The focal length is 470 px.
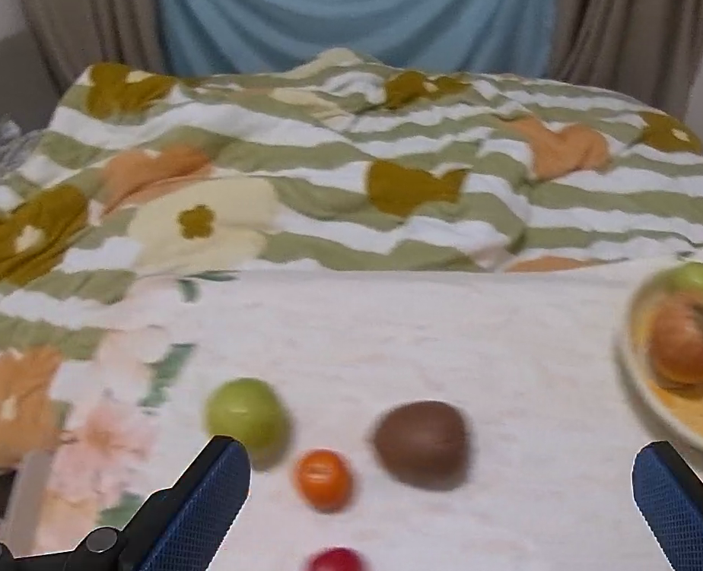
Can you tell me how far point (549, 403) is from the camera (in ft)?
1.014

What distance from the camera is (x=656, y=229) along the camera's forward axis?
68.4cm

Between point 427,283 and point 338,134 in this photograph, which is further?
point 338,134

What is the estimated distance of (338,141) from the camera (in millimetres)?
897

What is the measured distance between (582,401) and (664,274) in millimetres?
144

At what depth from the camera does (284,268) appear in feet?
2.310

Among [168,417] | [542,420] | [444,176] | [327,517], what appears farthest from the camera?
[444,176]

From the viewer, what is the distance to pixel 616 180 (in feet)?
2.642

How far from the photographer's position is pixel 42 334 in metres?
0.687

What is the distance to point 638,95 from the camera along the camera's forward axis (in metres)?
1.237

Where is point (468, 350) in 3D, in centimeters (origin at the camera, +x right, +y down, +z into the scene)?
(8.9, 5.0, 35.2)

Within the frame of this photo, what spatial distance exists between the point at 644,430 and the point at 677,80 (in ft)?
4.298

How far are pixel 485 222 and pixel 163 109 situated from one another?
2.407 ft

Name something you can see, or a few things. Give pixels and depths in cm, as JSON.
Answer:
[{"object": "green-striped floral quilt", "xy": [333, 179], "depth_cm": 80.8}, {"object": "brown kiwi", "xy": [422, 445], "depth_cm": 26.5}, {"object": "green apple", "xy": [246, 415], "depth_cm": 28.3}]

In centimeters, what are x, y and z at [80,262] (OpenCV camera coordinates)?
(-53.1, -4.9, 80.1)

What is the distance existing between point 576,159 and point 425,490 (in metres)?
0.795

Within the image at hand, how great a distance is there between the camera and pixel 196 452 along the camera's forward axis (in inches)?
12.42
